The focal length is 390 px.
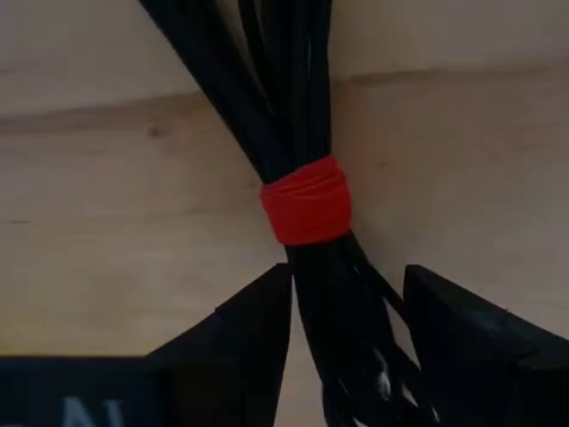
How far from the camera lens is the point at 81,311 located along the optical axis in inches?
5.79

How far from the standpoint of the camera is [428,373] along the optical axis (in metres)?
0.086

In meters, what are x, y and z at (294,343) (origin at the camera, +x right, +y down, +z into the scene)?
(0.004, 0.048, 0.141)

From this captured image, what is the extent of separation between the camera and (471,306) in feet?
0.243

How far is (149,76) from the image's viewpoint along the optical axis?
0.353 ft

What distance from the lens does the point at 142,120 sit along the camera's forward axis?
0.113 metres

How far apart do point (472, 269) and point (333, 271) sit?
0.054 metres

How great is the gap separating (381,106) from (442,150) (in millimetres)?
22

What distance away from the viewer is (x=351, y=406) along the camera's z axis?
0.349ft

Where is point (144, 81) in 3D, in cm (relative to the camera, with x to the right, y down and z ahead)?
(-3.8, -3.6, 10.8)

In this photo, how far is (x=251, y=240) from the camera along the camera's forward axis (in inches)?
4.92

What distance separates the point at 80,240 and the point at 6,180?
28 mm

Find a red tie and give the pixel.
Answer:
(306,199)

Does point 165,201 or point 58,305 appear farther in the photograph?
point 58,305

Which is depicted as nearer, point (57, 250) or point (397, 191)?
point (397, 191)

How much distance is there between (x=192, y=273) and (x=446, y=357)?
0.284 ft

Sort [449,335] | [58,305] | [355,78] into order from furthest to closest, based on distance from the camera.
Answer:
[58,305] > [355,78] > [449,335]

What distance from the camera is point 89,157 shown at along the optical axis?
0.120 m
